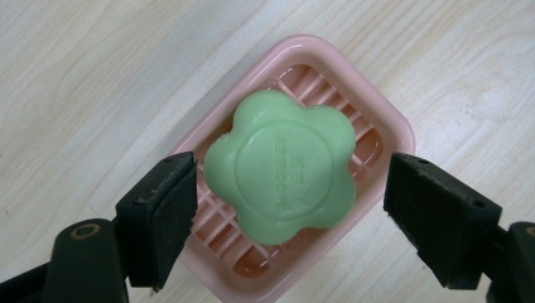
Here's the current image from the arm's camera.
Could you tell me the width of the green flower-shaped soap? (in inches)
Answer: That'd be about 2.3 inches.
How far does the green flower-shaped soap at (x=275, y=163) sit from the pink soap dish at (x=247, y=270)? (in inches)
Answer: Looks like 2.7 inches.
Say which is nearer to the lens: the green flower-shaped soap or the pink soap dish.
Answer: Going with the green flower-shaped soap.
